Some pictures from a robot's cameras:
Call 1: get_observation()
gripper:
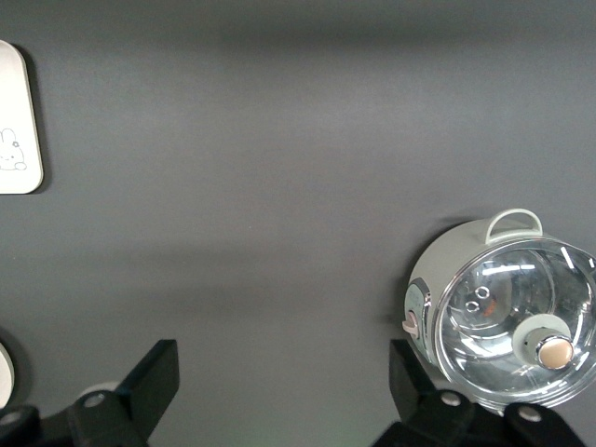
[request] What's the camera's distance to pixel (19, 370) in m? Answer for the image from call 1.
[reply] 0.628
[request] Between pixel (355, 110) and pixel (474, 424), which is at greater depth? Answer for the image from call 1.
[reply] pixel (355, 110)
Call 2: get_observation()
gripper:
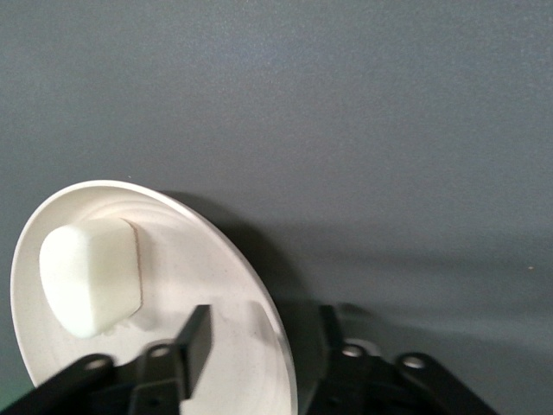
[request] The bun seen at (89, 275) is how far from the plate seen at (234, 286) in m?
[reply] 0.070
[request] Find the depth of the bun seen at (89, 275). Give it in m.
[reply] 0.161
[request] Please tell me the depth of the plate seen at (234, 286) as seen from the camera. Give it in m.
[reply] 0.171
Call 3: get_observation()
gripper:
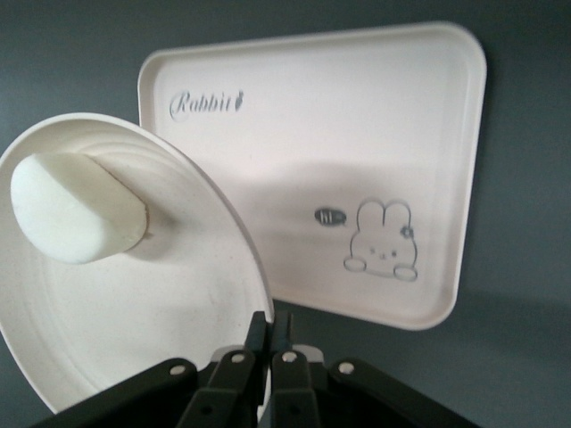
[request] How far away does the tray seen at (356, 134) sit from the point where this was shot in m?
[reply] 0.268
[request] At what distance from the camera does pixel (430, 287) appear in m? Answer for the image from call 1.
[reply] 0.500
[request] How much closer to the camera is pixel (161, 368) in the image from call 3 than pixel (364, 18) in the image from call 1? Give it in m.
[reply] 0.403
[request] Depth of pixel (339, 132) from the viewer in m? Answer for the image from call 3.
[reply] 0.274
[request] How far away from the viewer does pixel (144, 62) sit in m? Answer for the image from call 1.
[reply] 0.528
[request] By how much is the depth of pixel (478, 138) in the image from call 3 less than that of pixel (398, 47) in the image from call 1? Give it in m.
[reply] 0.284
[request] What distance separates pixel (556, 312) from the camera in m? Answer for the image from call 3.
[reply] 0.238
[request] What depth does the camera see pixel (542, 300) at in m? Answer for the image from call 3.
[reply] 0.240
